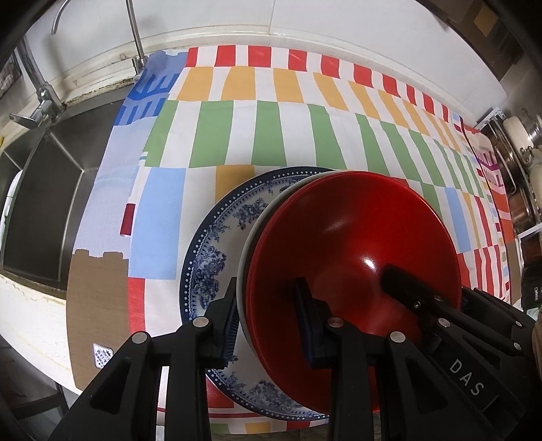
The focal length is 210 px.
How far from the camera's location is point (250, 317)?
0.242 feet

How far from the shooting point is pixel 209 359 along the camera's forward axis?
0.063 m

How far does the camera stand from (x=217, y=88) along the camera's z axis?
22.6cm

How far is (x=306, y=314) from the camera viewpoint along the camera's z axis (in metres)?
0.084

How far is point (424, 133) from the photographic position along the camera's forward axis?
0.265 meters

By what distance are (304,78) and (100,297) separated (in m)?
0.382

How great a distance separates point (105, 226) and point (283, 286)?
17.6cm

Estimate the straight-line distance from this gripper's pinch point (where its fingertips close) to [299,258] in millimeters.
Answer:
29

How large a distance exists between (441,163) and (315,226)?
0.320 meters

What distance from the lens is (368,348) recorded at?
6.3 centimetres

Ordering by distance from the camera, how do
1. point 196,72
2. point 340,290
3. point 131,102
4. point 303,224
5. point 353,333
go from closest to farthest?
point 353,333 < point 303,224 < point 340,290 < point 131,102 < point 196,72

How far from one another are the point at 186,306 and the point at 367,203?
12.9 centimetres

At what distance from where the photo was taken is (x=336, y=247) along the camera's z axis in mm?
127

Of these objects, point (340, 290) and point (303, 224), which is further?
point (340, 290)

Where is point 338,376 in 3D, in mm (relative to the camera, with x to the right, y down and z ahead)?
(21, 45, 50)

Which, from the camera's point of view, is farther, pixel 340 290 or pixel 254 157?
pixel 254 157

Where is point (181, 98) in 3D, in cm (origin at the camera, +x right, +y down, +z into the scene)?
(-11.2, -16.8, 20.9)

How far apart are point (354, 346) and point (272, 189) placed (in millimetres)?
127

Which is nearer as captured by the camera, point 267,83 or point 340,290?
point 340,290

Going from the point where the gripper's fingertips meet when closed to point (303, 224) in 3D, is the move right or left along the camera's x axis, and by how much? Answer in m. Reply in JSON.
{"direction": "right", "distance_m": 0.018}

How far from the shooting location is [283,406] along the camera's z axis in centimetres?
10.9

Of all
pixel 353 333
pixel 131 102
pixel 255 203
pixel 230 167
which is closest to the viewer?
pixel 353 333

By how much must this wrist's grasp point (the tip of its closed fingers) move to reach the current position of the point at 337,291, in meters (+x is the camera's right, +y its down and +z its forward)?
(0.046, 0.007, 0.000)

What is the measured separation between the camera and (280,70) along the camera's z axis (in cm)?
25.8

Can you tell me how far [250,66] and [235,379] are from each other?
0.387 metres

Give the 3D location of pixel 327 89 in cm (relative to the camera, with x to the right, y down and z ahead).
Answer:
(9.0, -21.4, 25.4)

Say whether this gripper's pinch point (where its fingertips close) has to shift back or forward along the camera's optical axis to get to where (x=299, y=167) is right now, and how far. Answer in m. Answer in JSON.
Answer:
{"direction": "forward", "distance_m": 0.040}
